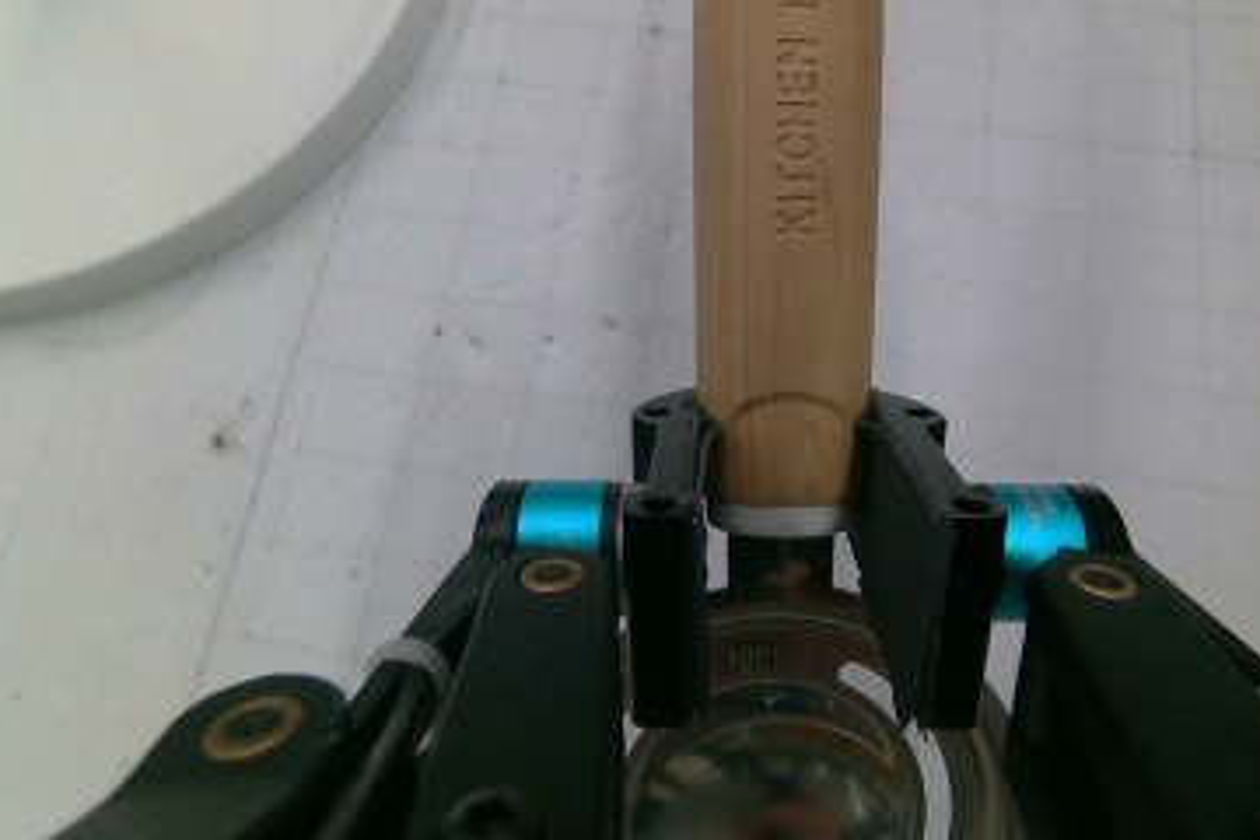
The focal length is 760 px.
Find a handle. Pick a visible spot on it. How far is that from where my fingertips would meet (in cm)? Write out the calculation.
Where the fingertips would meet: at (772, 470), depth ≈ 11.4 cm
Handle: at (782, 211), depth ≈ 8.3 cm
Ahead = object depth − fingertip depth = 8.3 − 11.4 = -3.1 cm
Right of the fingertips ≈ -0.1 cm
Down from the fingertips ≈ -3.0 cm
Distance = √(ahead² + right² + down²) = √((-3.1)² + (-0.1)² + (-3.0)²) = 4.3 cm
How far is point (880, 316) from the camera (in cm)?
16.8
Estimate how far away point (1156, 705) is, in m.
0.053
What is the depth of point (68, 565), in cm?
15.9
